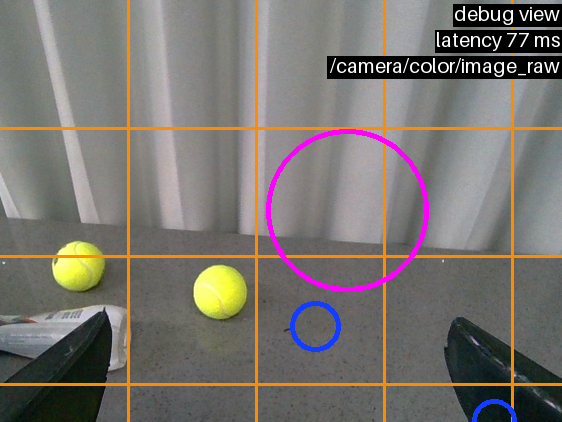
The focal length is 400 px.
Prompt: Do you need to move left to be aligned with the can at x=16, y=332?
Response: yes

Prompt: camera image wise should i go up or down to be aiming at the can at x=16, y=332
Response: down

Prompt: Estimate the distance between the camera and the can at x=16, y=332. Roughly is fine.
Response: 40 centimetres

